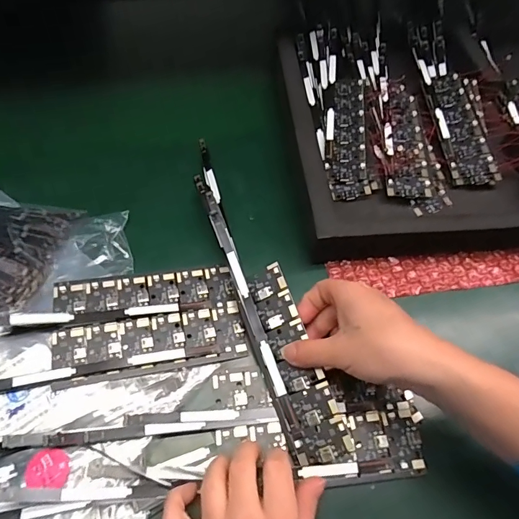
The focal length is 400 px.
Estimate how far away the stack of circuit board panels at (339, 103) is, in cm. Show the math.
Edges: (330, 25), (365, 196)
Real size ≈ 16.9 cm
Size in pixels = √((365 - 330)² + (196 - 25)²) = 175 px
Depth = focal length × real size / size in pixels = 400 × 16.9 / 175 = 38.6 cm
